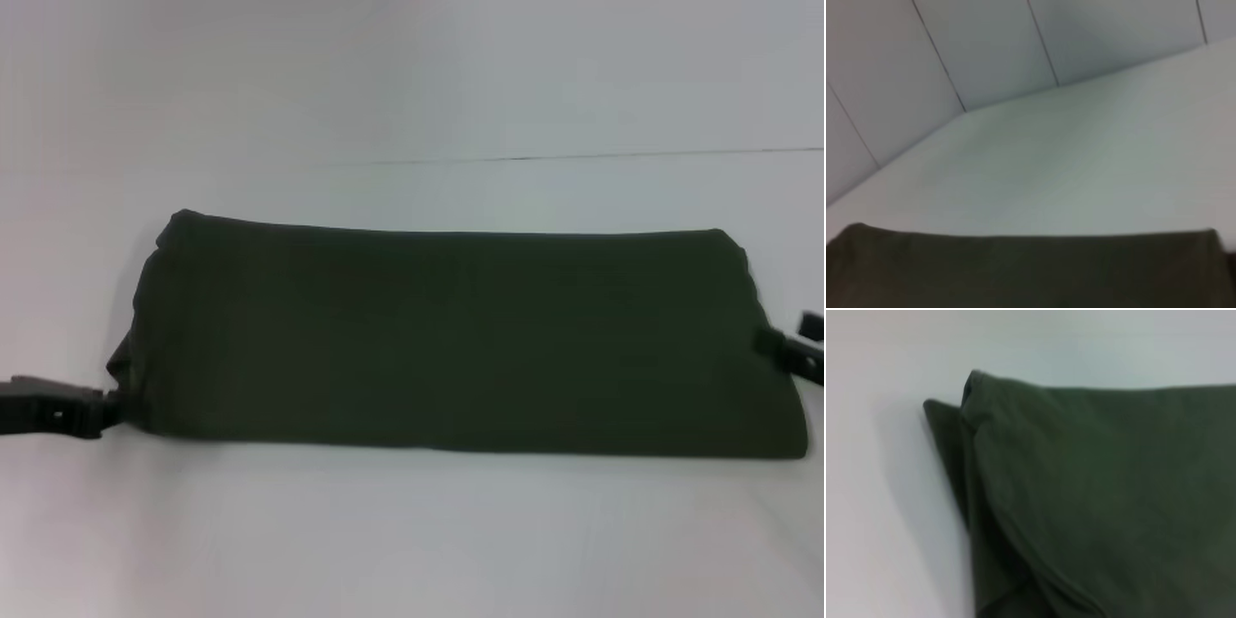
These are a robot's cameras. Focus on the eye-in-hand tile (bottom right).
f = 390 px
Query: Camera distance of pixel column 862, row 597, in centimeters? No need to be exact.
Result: About 20 cm.
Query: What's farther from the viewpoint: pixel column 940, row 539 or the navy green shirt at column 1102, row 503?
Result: The farther one is the navy green shirt at column 1102, row 503.
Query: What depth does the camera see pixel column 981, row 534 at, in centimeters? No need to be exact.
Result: Roughly 24 cm from the viewpoint.
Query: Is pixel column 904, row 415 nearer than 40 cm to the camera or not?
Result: Yes.
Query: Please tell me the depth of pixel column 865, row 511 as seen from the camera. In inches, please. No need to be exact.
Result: The depth is 9 in.
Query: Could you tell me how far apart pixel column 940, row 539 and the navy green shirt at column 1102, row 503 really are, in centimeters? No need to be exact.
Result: Approximately 12 cm.
